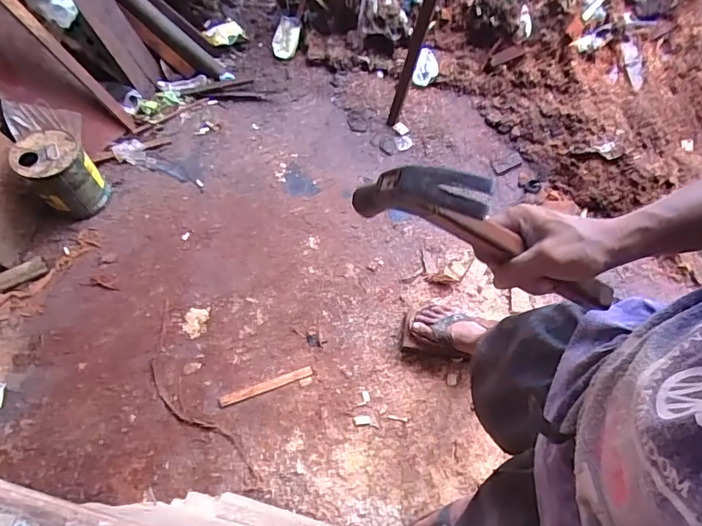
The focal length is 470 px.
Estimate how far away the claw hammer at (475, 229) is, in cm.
42.2
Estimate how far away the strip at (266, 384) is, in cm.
123.7
